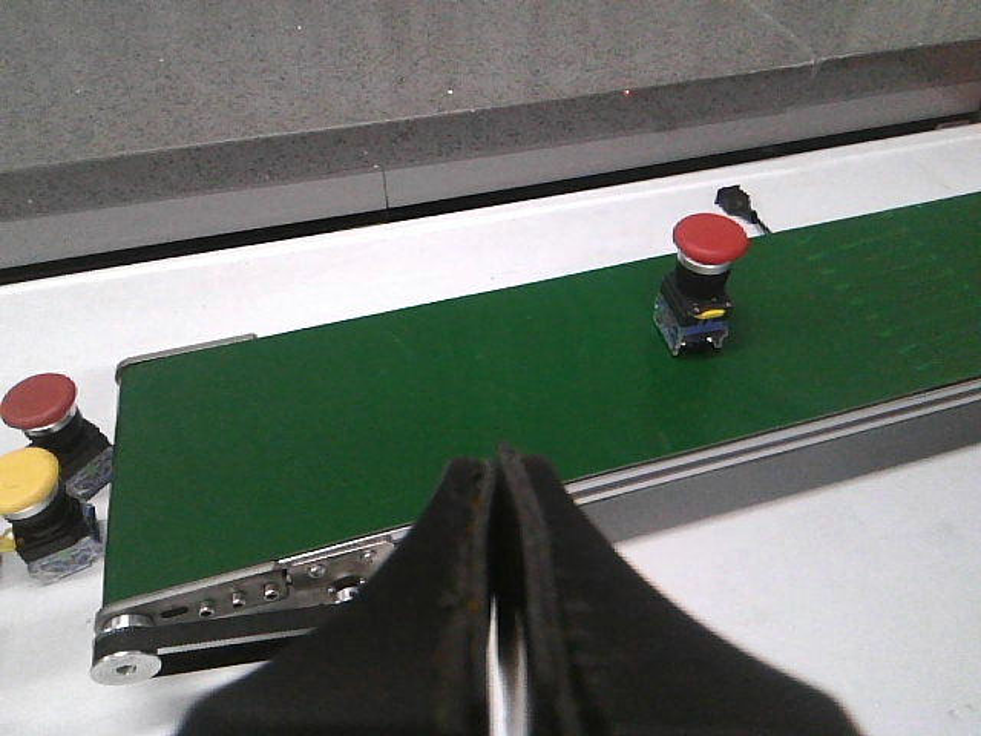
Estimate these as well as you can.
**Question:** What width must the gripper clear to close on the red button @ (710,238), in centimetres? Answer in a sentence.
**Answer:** The real width of the red button @ (710,238) is roughly 3.7 cm.

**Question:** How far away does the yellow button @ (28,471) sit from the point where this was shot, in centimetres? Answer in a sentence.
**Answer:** Relative to the camera, the yellow button @ (28,471) sits at a depth of 37.8 cm.

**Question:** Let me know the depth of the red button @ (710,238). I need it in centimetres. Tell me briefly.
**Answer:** The red button @ (710,238) is at a depth of 39.2 cm.

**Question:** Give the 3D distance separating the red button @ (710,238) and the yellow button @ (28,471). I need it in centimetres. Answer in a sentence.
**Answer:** The actual distance between the red button @ (710,238) and the yellow button @ (28,471) is close to 36.2 cm.

